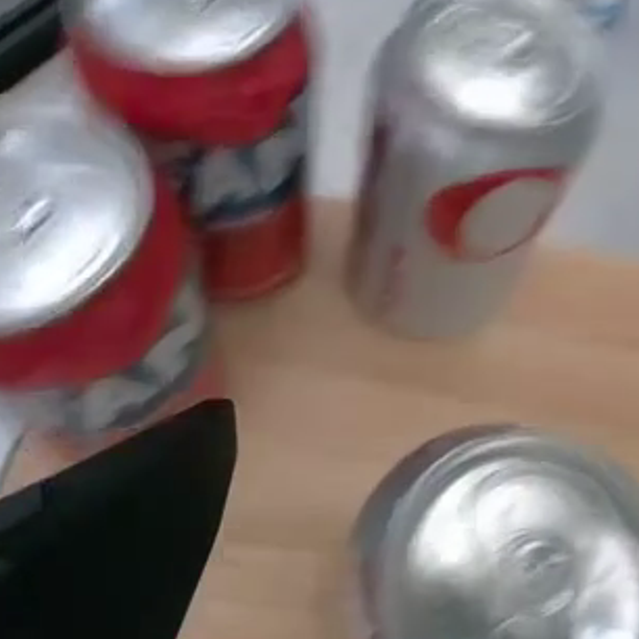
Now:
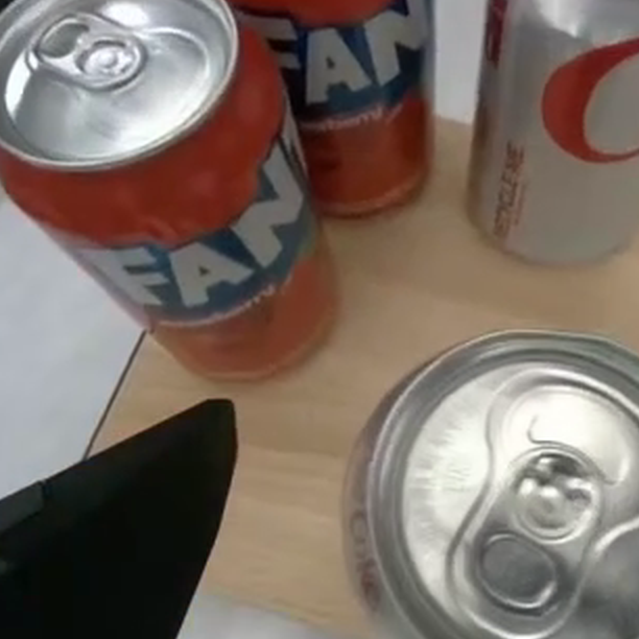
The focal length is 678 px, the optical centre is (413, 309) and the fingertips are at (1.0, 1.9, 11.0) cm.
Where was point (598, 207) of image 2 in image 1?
[472, 293]
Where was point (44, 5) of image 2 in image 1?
out of view
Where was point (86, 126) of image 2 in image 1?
out of view
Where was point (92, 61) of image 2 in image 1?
out of view
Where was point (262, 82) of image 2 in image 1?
[172, 220]
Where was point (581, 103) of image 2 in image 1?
[459, 218]
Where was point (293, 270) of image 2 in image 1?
[194, 376]
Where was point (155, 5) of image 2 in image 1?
[58, 142]
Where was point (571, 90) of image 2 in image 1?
[449, 208]
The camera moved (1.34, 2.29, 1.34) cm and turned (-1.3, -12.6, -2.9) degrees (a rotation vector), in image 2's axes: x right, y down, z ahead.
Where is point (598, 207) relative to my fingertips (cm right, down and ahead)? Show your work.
Same point in image 1: (472, 293)
Lens distortion: small
Without the rotation = (472, 293) rotated by (1.3, 12.6, 2.9) degrees = (629, 284)
Parallax in y = 284 - 207 = 77 px
Pixels from centre = 284 - 309 = -25 px
Depth = (focal length * move down - pixels from centre * move ahead) / parallax = (678 * 2.29 - (-25) * 1.34) / 77 = (1552.62 - (-33.5)) / 77 = 1586.12 / 77 = 20.6 cm
Right of the camera = (x - centre x) * depth / focal length = (598 - 413) * 20.6 / 678 = 5.6 cm
Down from the camera = (y - centre y) * depth / focal length = (207 - 309) * 20.6 / 678 = -3.1 cm
From the fingertips = (right, down, depth) - fingertips = (5.6, -3.1, 20.6) - (1.0, 1.9, 11.0) = (4.6, -5.0, 9.6) cm
Between the fingers? no
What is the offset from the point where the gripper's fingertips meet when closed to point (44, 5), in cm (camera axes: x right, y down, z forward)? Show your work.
Same point in image 1: out of view, so can't triangulate
Estimated depth: about 14.2 cm
Right of the camera: about -7.8 cm
Down from the camera: about -6.5 cm
From the fingertips = (right, down, depth) - fingertips = (-7.8, -6.5, 14.2) - (1.0, 1.9, 11.0) = (-8.8, -8.4, 3.2) cm
Between the fingers? no
